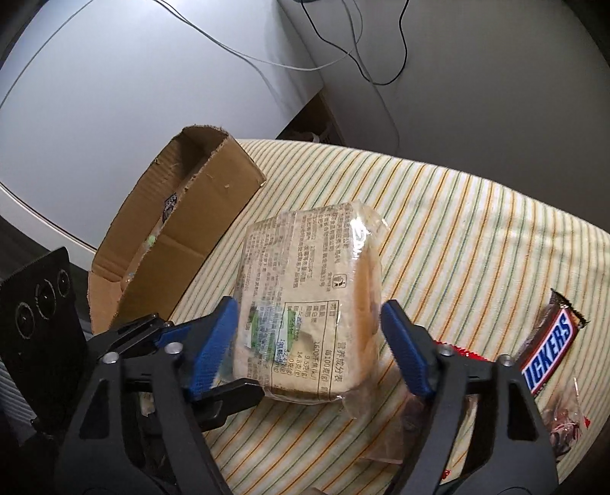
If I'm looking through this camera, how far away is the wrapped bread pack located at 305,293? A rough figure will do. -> Maybe 11 centimetres.
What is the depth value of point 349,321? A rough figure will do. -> About 10 centimetres.
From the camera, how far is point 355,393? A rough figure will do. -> 9 centimetres or so.
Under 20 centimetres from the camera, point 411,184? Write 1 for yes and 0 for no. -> 1
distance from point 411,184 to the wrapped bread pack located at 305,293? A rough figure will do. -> ~11 centimetres
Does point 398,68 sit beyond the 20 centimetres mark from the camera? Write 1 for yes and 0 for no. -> 1
